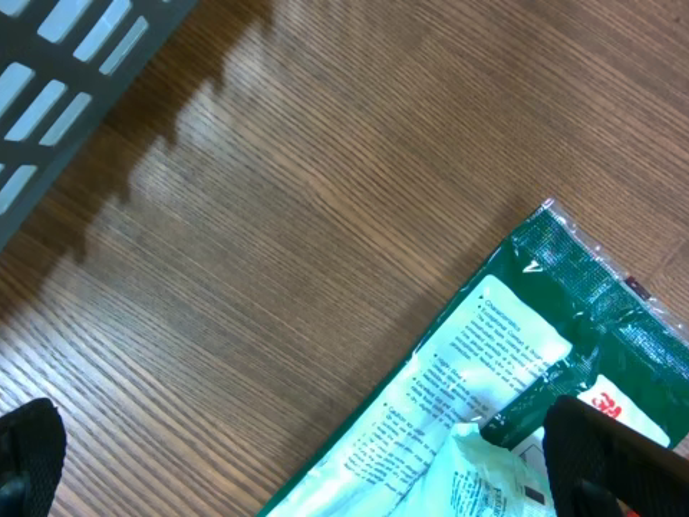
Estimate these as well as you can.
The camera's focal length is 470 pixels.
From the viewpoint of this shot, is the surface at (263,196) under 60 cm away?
Yes.
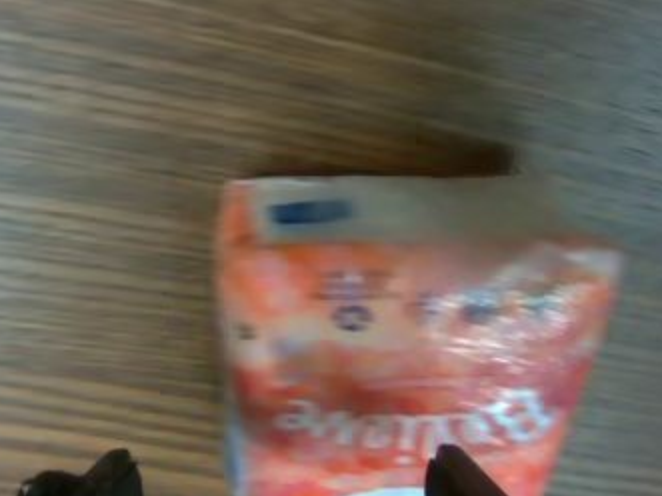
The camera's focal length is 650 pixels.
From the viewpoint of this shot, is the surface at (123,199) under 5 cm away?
No.
